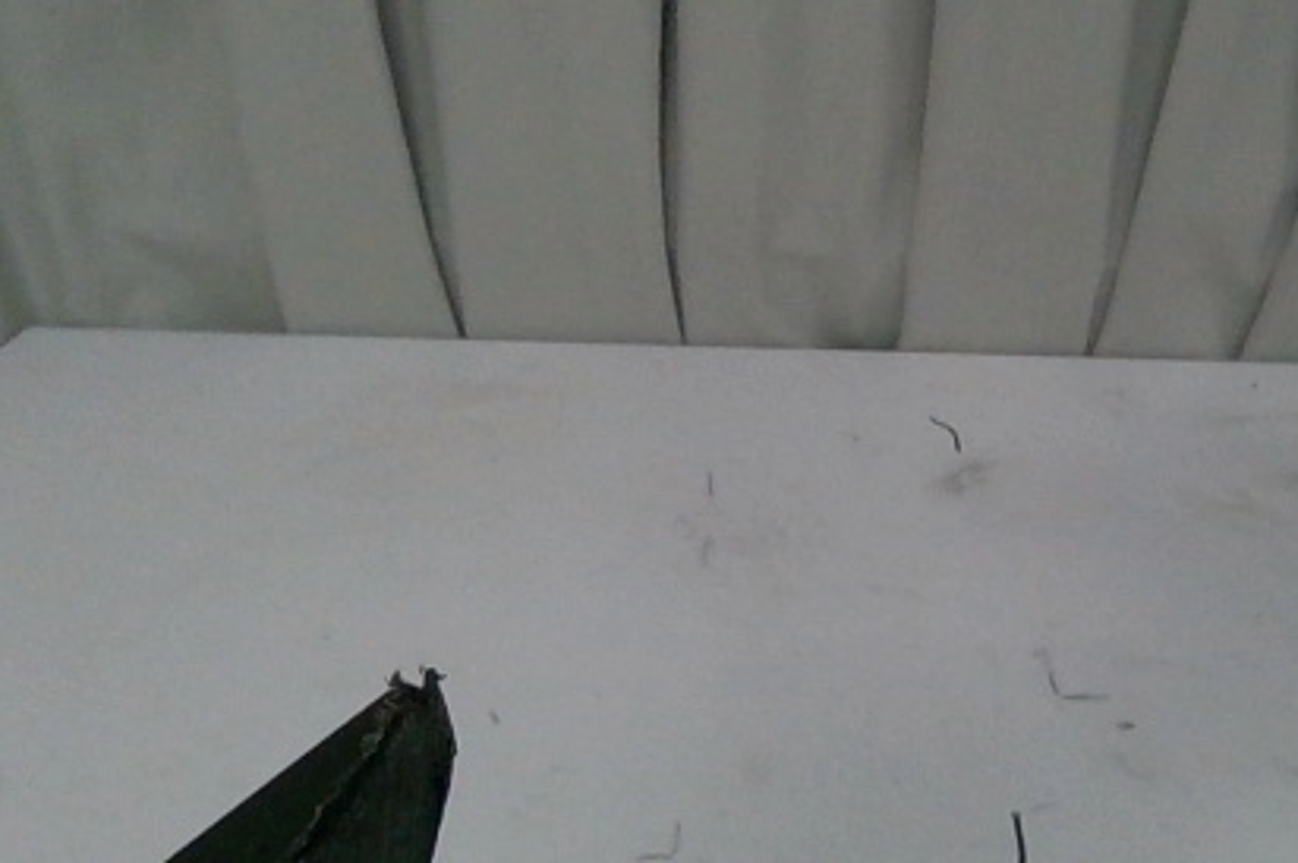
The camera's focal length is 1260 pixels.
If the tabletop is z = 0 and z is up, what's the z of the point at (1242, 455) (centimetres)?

0

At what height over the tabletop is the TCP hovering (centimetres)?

25

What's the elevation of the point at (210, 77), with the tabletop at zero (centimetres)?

15

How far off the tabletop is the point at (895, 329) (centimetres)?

2

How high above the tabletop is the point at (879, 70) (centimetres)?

16

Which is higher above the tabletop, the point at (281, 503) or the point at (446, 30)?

point at (446, 30)

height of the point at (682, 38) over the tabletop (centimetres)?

18

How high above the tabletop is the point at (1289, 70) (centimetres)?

17

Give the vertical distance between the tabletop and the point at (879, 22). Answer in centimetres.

19

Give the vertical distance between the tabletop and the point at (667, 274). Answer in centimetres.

5

